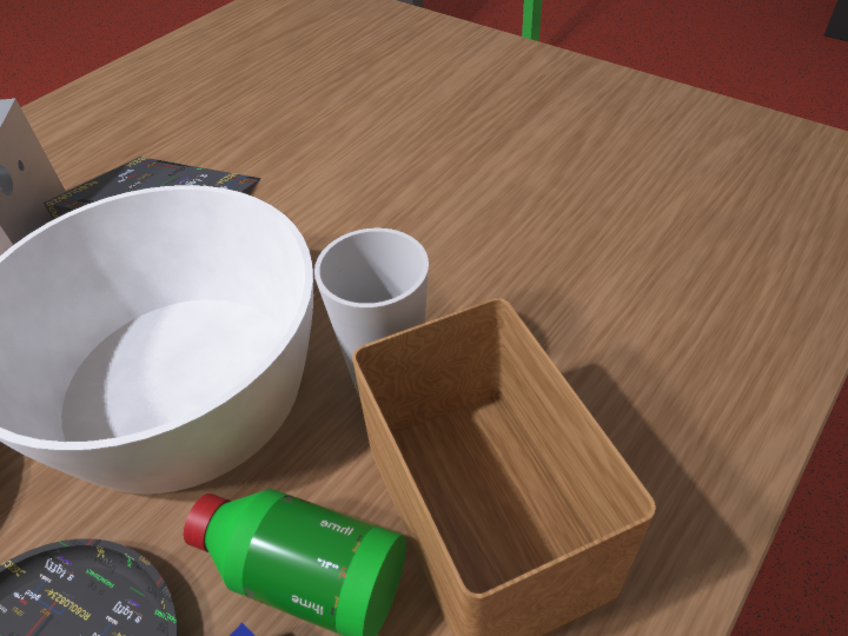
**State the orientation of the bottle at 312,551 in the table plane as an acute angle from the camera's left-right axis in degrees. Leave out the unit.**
21

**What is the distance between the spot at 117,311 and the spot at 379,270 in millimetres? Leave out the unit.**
225

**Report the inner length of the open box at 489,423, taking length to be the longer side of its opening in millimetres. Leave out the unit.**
148

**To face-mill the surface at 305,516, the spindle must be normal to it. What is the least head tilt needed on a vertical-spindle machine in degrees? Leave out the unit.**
27

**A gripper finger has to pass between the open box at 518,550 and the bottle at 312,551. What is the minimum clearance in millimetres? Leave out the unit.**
5

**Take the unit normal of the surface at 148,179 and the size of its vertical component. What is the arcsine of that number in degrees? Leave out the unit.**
74

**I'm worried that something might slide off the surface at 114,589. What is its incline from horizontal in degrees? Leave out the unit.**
0

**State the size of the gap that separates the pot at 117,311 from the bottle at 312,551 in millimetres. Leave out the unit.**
19

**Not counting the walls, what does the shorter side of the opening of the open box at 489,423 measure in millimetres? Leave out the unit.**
94

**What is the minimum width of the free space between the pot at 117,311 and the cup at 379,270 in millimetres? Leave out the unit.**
8

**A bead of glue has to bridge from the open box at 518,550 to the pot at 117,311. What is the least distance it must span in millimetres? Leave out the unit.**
41

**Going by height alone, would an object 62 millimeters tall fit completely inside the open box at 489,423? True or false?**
True.

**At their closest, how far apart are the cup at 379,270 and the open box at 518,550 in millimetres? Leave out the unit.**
9

